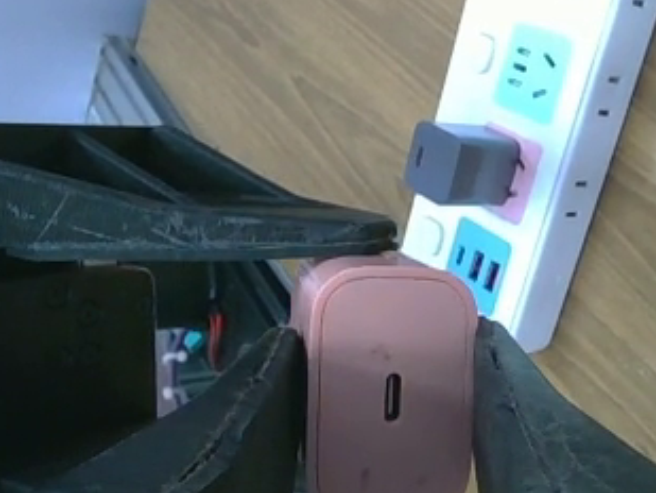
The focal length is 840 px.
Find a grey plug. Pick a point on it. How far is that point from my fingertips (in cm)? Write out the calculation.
Where the fingertips would meet: pixel (388, 340), depth ≈ 14.9 cm
Grey plug: pixel (461, 162), depth ≈ 31.6 cm
Forward = object depth - fingertip depth = 31.6 - 14.9 = 16.7 cm
Right of the fingertips ≈ 2.2 cm
Down from the fingertips ≈ -4.5 cm
Total distance = √(forward² + right² + down²) = √(16.7² + 2.2² + (-4.5)²) = 17.4 cm
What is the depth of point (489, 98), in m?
0.346
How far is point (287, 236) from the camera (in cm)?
15.2
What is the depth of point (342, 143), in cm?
48.0
